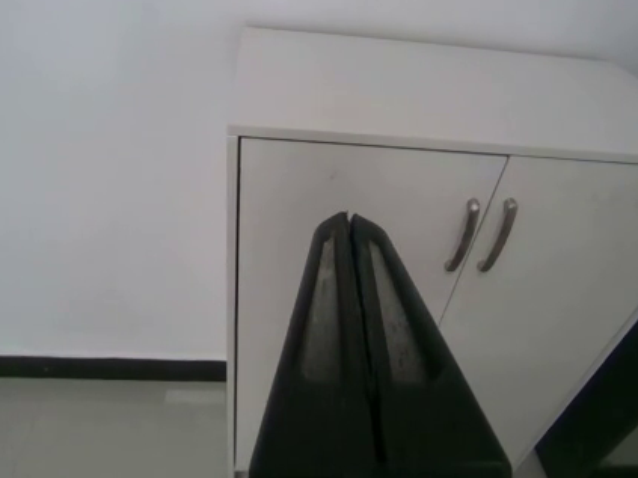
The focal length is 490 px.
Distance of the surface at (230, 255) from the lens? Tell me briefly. Roughly 0.391 metres.
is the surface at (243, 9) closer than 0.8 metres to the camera Yes.
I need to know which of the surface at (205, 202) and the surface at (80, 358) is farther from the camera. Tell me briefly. It would be the surface at (80, 358).
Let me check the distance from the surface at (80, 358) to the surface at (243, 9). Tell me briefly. Approximately 0.624 metres.
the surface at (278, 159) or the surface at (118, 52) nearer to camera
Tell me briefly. Closer: the surface at (278, 159)
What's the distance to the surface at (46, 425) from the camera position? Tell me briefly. Its depth is about 0.780 metres.
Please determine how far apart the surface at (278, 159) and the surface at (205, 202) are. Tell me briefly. Around 0.321 metres.
